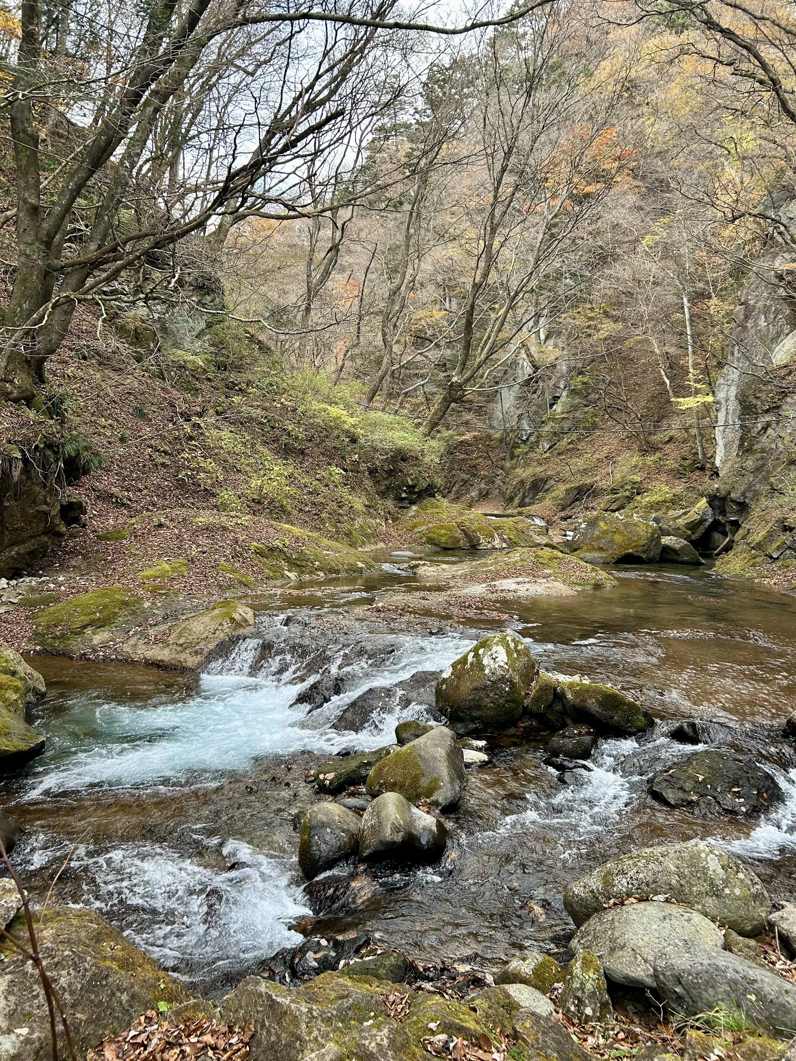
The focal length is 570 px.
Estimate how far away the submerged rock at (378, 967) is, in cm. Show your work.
Edge pixels: (342, 967), (405, 976)
Physical span: about 36.3 cm
Span in pixels = sqrt((405 - 342)^2 + (976 - 967)^2) = 64 px
Distance from the camera = focal length * physical span / span in pixels = 570 * 36.3 / 64 = 323.3 cm
